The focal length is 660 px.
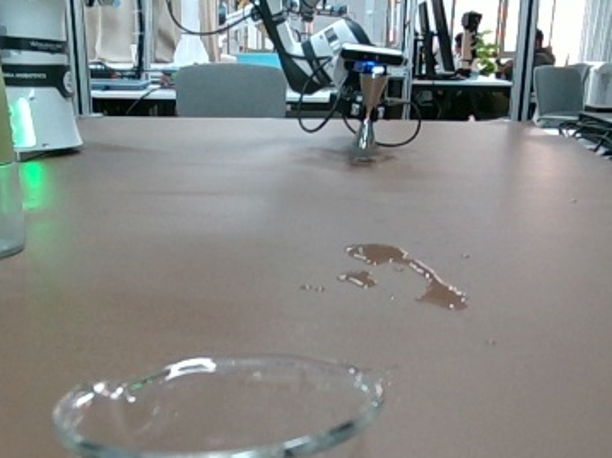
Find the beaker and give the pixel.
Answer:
(216,434)

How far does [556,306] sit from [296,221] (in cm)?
31.8

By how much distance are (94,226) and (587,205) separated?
0.595 m

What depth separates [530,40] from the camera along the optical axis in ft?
5.576

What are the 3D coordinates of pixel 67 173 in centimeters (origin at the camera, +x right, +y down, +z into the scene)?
(-36.1, -8.3, 99.7)

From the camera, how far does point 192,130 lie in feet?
4.929

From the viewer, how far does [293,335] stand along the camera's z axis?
1.465 ft

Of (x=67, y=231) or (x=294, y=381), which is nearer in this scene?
(x=294, y=381)

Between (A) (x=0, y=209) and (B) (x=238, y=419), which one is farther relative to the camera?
(A) (x=0, y=209)

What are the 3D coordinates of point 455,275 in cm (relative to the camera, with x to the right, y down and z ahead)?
(12.8, 4.1, 57.0)

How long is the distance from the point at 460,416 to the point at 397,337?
0.100 metres

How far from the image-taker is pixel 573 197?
34.65 inches

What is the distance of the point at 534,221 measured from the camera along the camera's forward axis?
75.6cm

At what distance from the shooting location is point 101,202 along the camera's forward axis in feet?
2.660

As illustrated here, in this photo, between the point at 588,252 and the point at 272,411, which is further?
the point at 588,252

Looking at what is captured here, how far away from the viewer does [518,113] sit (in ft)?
5.745

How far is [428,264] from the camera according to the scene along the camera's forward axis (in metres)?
0.600

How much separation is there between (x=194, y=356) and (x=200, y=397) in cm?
28.1
